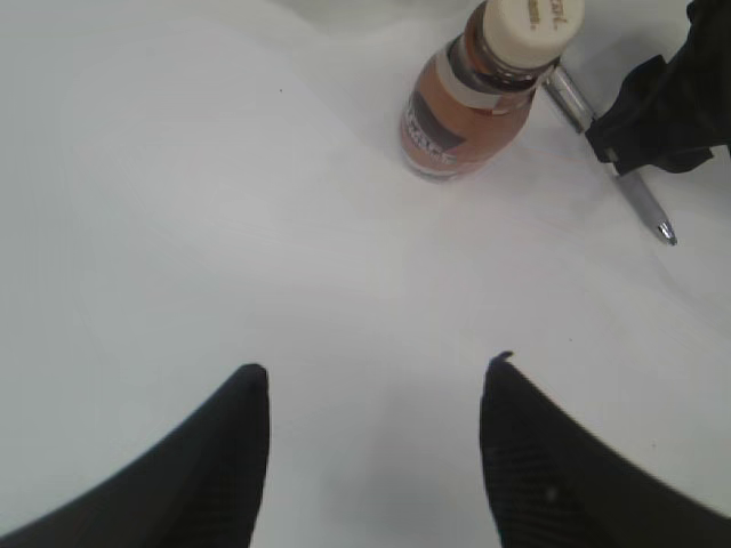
<question>Which one, up or down in the camera frame, makes the tool point straight at the bottle near (468, 107)? Answer in a sentence.</question>
<answer>Go up to aim at the bottle near (468, 107).</answer>
<question>How far do the fingertips need to slide left or right to match up with the bottle near (468, 107)? No need to be exact. Tell me briefly.</question>
<answer>About 0.04 metres right, I think.</answer>
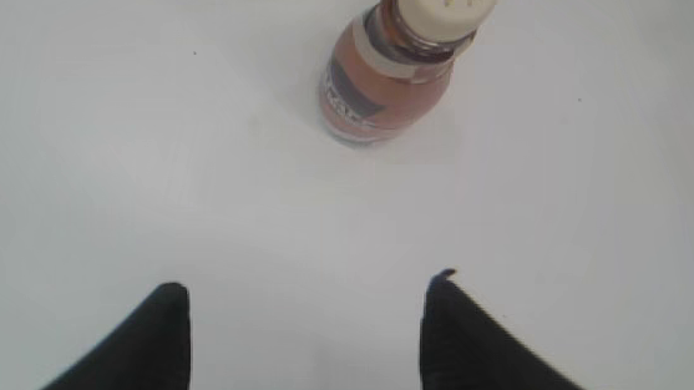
<question>Which one, up or down in the camera frame, makes the tool point straight at the bottle near (390, 65)? Answer in a sentence.</question>
<answer>Go up to aim at the bottle near (390, 65).</answer>
<question>How far do the fingertips need to slide left or right to match up with the bottle near (390, 65)? No need to be exact. Tell me briefly.</question>
<answer>About 0.04 metres right, I think.</answer>
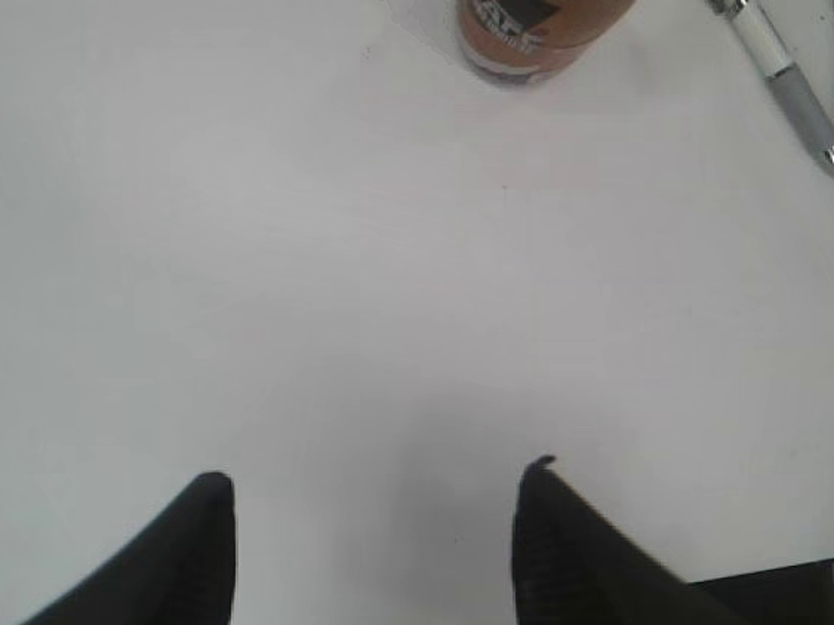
<question>Which one, up or down in the camera frame, makes the tool point straight at the bottle near (523, 40)? Answer in a sentence.</question>
<answer>Go up to aim at the bottle near (523, 40).</answer>
<question>How far do the fingertips need to slide left or right to match up with the bottle near (523, 40)? No need to be exact. Tell me briefly.</question>
<answer>About 0.05 metres right, I think.</answer>
